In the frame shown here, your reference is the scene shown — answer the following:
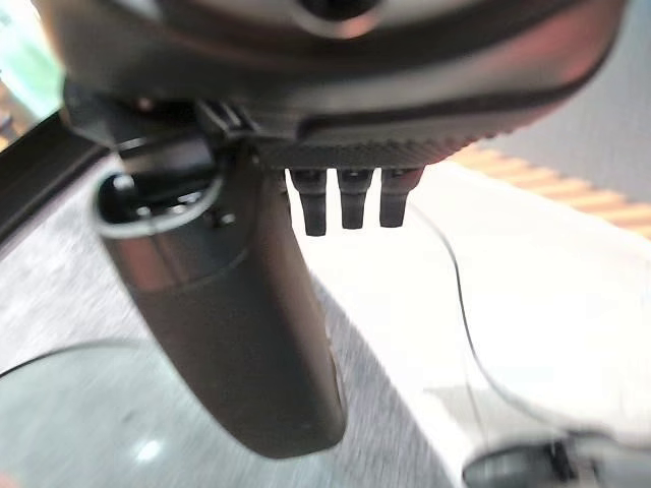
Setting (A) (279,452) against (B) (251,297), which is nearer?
(B) (251,297)

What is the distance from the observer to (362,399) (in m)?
0.446

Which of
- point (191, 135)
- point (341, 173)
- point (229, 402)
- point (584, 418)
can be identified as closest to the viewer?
point (191, 135)

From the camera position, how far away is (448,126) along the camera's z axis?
0.179 ft

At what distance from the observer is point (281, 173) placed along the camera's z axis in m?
0.075

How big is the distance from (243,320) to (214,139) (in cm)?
3.4

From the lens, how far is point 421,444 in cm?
39.5

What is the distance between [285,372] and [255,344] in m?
0.012

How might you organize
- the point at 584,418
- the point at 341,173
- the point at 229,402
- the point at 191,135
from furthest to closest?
1. the point at 584,418
2. the point at 341,173
3. the point at 229,402
4. the point at 191,135

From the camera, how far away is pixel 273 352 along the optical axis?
67mm

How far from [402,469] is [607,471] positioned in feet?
0.695

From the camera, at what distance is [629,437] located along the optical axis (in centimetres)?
34.3

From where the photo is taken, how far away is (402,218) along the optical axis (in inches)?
5.53

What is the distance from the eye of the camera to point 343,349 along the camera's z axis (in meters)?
0.500

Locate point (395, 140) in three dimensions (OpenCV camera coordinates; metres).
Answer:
(0.014, -0.022, 0.060)

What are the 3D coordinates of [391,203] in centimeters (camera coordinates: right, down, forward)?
(2.8, -2.1, 13.2)

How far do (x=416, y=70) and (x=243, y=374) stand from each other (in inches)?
2.56

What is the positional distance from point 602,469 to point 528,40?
1.474 ft

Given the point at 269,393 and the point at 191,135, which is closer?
the point at 191,135

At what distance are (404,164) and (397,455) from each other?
43.2 cm

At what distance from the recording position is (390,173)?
0.375 feet

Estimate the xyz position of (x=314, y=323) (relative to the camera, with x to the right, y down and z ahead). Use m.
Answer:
(-0.003, 0.018, 0.078)

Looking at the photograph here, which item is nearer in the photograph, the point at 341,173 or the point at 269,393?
the point at 269,393
